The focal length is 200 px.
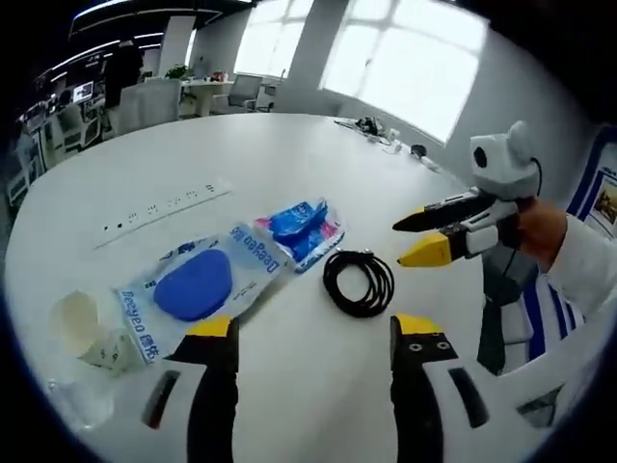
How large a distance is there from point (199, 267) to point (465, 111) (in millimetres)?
2271

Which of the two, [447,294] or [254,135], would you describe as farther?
[254,135]

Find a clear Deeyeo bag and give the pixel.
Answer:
(202,282)

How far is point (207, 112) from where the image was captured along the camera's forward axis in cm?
261.0

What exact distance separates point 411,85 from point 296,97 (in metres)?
1.584

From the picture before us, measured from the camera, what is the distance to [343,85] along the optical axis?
6.719ft

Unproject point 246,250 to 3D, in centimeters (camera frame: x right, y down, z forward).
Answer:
(-8.7, 2.6, 24.7)

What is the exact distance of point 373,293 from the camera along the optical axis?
284mm

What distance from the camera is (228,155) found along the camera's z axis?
480 millimetres

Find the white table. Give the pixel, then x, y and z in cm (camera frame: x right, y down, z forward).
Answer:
(241, 154), at (-19.9, -20.3, 50.2)

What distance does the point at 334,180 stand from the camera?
1.723 ft

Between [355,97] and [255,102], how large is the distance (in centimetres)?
138.8

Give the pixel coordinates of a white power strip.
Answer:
(164, 207)

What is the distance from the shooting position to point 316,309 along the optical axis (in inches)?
9.76

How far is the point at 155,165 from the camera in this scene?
36.8 centimetres

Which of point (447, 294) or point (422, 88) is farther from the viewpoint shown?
point (422, 88)

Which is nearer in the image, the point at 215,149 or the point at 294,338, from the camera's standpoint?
the point at 294,338

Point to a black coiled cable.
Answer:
[359,282]

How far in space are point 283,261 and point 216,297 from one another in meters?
0.092

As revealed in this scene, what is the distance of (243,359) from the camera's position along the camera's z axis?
174 millimetres

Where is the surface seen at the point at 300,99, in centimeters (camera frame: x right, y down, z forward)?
(-20.2, -181.2, 242.4)
